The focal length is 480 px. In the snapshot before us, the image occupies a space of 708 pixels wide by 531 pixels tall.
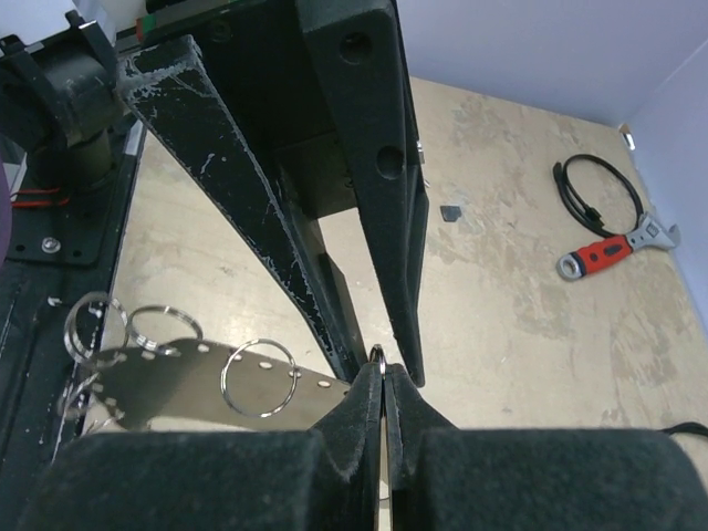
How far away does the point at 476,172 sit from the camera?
630mm

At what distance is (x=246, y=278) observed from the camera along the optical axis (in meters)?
0.465

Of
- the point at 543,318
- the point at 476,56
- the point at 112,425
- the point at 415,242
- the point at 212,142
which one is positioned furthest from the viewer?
the point at 476,56

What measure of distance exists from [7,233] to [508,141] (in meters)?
0.593

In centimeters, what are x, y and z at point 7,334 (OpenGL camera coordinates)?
(-26.3, -5.3, -38.2)

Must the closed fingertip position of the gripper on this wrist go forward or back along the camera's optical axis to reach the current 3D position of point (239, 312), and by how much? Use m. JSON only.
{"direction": "forward", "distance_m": 0.299}

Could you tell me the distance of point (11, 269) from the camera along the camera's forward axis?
40.6 centimetres

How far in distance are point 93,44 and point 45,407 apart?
0.868 ft

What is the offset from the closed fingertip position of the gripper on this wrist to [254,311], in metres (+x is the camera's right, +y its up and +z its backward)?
(-0.100, -0.014, -0.304)

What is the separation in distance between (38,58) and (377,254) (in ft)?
1.044

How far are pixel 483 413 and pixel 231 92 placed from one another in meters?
0.417

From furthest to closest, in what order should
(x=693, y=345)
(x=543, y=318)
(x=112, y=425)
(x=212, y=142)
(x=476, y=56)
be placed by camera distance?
(x=476, y=56) → (x=693, y=345) → (x=543, y=318) → (x=112, y=425) → (x=212, y=142)

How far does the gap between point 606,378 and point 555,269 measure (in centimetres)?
14.3

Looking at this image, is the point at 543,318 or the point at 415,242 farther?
the point at 543,318

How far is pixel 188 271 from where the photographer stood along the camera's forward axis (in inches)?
17.83

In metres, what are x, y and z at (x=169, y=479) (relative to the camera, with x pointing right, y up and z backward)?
(-0.012, -0.014, -0.032)

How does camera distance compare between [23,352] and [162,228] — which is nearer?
[23,352]

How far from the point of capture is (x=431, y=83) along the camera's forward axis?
0.699 metres

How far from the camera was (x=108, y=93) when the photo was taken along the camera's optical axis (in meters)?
0.368

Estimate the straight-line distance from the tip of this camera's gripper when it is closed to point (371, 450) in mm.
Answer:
72

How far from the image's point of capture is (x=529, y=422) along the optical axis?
0.470m

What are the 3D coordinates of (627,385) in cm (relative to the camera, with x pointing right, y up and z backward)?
(31.7, -13.9, -52.8)

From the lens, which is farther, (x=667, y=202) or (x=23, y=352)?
(x=667, y=202)

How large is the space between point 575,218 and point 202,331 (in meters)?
0.504

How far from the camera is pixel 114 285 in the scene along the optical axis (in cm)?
42.8

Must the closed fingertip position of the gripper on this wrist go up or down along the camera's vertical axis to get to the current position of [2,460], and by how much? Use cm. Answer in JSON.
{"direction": "down", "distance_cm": 10.6}

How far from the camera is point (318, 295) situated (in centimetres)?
15.1
